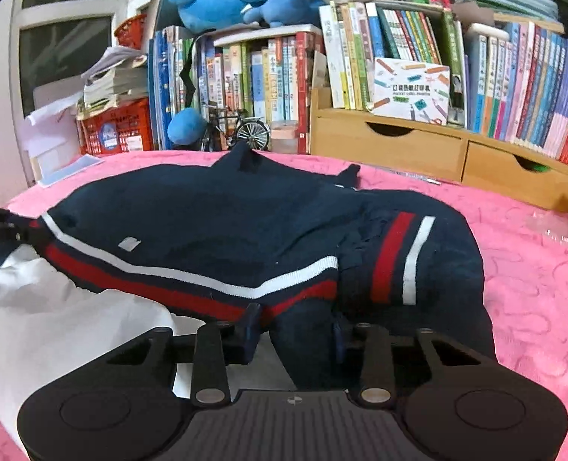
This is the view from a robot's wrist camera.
Query: does the camera sit more than 1000 mm from the point at [110, 108]
Result: no
Query: What depth would a depth sensor at the camera report for the point at [374, 294] in mm?
Result: around 158 mm
Query: Camera-to-point at [202, 28] range in mm?
Result: around 447 mm
Query: Give me the range from the camera to the point at [273, 81]. Give it in mm.
Result: around 470 mm
Query: For my depth test, please say which of the point at [326, 40] and the point at [323, 181] is the farther object.
Result: the point at [326, 40]
Query: What's the distance from my viewpoint to the point at [217, 52] in mm?
Result: around 469 mm
